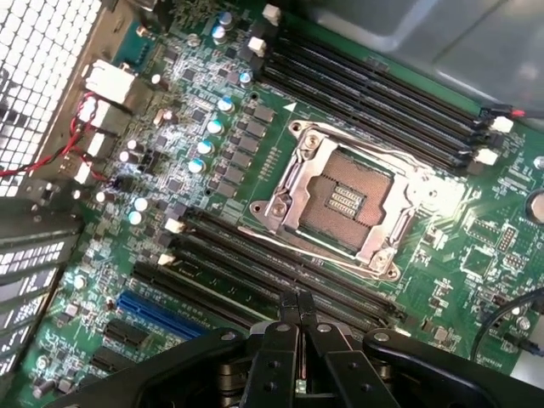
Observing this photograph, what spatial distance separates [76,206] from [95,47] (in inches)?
3.84

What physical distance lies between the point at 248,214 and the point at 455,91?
147 mm

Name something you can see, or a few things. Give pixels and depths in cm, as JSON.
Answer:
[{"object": "empty processor socket", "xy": [340, 200], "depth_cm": 20.7}]

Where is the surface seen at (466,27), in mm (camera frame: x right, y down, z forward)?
(90, -84, 153)

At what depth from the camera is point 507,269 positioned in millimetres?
206

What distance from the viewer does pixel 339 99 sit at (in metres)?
0.205

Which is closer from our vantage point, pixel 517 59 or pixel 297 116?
pixel 517 59

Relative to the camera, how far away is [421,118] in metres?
0.202

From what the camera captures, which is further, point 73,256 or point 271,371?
point 73,256

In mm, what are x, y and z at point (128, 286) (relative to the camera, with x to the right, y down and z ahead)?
(-92, 50, 214)

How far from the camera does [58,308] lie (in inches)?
8.49

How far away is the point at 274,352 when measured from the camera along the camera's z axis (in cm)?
9.2

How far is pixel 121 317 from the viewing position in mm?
215

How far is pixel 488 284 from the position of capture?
20.6 cm

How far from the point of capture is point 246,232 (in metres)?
0.196

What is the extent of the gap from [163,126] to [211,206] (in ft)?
0.194

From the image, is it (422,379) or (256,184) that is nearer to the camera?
(422,379)

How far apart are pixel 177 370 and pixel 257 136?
148mm
